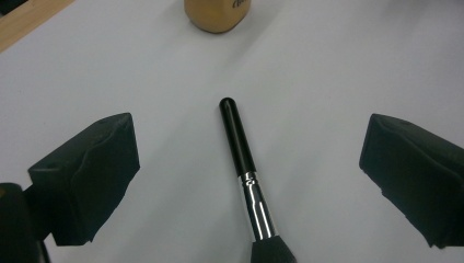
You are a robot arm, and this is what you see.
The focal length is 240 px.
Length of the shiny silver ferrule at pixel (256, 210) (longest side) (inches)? About 1.9 inches
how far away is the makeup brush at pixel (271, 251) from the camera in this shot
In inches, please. About 6.5 inches
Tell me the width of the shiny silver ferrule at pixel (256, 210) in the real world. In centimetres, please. About 1.6 centimetres
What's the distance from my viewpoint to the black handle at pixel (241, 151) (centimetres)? About 20.3 centimetres
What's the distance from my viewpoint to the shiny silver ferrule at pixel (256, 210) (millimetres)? About 180 millimetres
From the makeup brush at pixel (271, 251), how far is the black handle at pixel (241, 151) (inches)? About 3.1 inches
